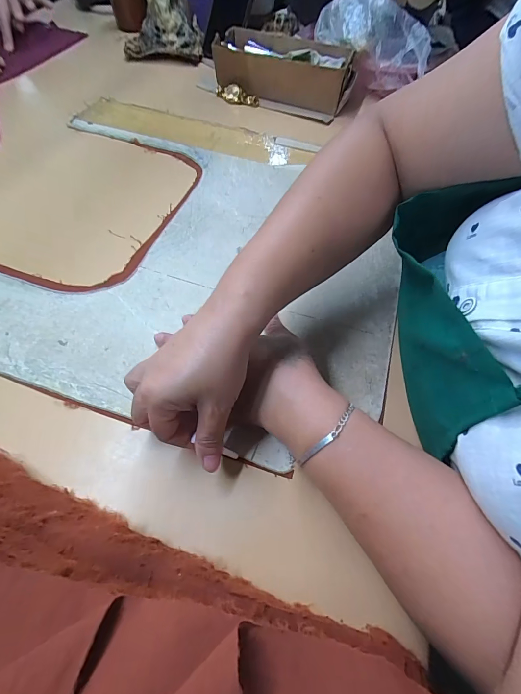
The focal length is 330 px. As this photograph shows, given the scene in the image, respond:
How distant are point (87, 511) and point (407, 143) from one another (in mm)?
338

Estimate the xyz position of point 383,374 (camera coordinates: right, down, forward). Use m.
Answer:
(0.112, 0.025, 0.302)

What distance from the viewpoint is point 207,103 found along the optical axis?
58.0 centimetres

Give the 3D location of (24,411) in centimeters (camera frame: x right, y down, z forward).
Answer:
(-19.6, 5.4, 27.4)

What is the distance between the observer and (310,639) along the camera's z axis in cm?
12.5

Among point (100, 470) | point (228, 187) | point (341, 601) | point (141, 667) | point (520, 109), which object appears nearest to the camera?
point (141, 667)

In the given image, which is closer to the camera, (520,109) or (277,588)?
(520,109)

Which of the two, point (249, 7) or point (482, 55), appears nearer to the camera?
point (482, 55)

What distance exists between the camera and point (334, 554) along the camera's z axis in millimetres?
233

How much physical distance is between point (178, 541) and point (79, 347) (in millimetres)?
191

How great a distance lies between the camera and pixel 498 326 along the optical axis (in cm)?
18.9

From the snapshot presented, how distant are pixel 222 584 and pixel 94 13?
109.4 centimetres

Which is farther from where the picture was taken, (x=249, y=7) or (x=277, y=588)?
(x=249, y=7)

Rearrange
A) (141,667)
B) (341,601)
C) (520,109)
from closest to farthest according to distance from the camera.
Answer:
(141,667) < (520,109) < (341,601)

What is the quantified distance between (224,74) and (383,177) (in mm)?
456

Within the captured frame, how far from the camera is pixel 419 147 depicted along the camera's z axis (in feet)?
0.75

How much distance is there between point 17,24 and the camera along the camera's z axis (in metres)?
0.60

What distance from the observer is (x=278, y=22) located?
623 mm

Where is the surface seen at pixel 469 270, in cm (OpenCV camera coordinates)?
(13.6, -5.0, 21.4)

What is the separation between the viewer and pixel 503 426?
17.7cm

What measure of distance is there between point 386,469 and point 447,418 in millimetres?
56

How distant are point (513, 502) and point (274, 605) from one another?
0.14m

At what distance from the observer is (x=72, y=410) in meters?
0.28
